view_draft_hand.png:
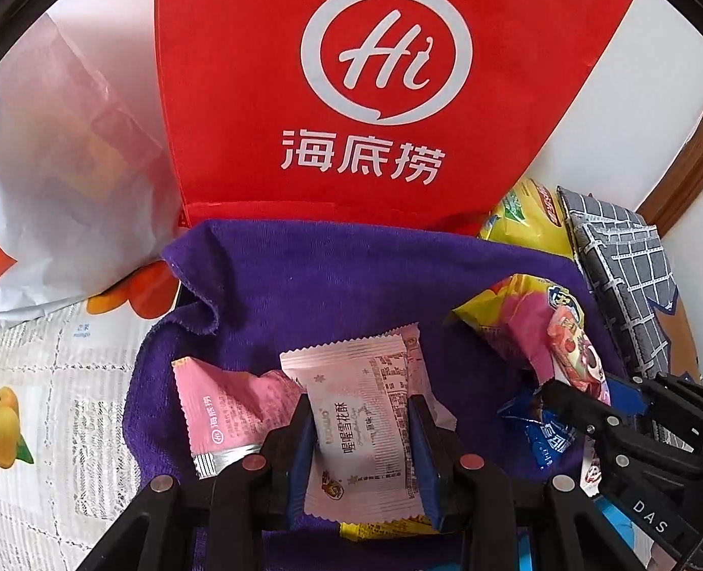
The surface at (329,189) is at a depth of 190 millimetres.
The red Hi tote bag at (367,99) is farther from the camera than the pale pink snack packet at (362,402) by 39 millimetres.
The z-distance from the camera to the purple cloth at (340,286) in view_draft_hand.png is 218 millimetres.
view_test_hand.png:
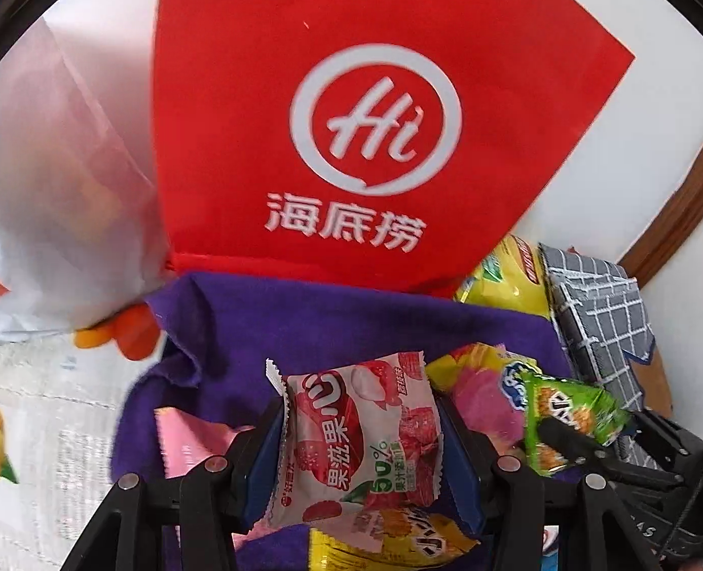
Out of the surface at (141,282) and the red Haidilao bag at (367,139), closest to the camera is the red Haidilao bag at (367,139).
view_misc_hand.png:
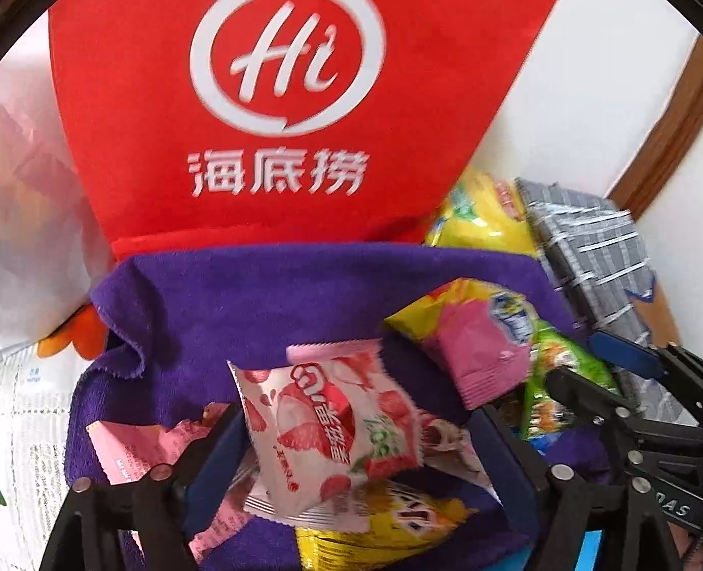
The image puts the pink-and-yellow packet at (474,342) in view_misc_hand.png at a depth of 147 millimetres.
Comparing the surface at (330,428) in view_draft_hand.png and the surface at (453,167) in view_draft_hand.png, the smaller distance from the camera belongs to the surface at (330,428) in view_draft_hand.png.
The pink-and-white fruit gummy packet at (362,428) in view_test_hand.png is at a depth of 98 millimetres.
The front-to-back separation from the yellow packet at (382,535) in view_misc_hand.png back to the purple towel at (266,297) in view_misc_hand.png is 109 millimetres.
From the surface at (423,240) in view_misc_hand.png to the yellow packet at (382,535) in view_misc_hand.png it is 202 millimetres.
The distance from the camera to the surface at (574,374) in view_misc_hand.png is 120 millimetres.
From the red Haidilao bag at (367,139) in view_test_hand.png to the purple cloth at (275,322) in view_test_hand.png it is 139 millimetres.
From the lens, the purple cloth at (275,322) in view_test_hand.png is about 219 millimetres away.
